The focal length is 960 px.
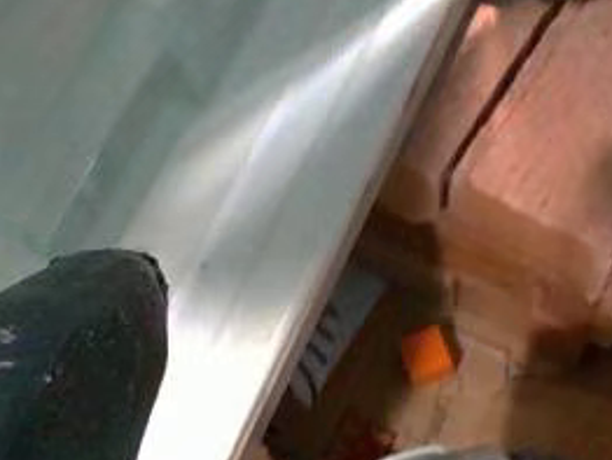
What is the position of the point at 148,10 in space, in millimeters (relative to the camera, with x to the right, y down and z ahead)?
(-64, -91, 404)

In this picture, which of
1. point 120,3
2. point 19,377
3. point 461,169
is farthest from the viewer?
point 461,169

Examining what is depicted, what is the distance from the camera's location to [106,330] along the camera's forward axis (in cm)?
8.5

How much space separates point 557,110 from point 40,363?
17.17 inches

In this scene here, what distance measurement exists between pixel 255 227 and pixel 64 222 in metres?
0.077

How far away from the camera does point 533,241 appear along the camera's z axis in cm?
47.7

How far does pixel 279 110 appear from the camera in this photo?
433mm

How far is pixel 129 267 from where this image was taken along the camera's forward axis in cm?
9.7

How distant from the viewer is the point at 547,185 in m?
0.462

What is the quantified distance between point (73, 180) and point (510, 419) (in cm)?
33.1

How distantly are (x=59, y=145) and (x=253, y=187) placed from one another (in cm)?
8.2

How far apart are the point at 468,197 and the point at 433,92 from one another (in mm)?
58

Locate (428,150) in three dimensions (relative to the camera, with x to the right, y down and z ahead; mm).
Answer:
(62, -41, 482)

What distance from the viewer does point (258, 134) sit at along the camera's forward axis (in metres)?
0.428

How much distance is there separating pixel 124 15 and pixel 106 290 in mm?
321

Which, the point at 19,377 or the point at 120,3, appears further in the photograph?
the point at 120,3

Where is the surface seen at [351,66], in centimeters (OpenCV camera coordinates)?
(2.1, -7.5, 43.9)

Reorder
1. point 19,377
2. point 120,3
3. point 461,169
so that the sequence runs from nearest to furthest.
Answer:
1. point 19,377
2. point 120,3
3. point 461,169

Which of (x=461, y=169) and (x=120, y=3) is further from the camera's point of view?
(x=461, y=169)

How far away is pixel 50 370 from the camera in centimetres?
7.3

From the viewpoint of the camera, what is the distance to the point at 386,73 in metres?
0.438

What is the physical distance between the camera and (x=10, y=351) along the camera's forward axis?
0.075 meters
